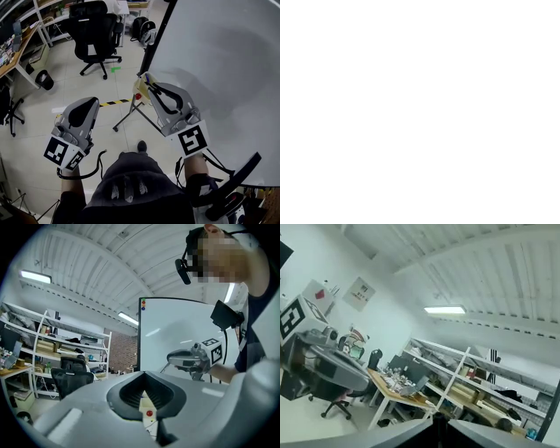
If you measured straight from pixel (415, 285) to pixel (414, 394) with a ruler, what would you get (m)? 2.44 m.
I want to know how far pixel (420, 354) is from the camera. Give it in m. 3.60 m.
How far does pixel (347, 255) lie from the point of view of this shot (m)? 2.58 m.
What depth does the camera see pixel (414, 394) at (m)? 2.03 m.
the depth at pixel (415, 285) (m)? 3.22 m.
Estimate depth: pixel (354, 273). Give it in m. 2.69 m.
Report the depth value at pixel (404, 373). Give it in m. 2.73 m.
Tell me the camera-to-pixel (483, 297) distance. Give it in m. 2.27 m.
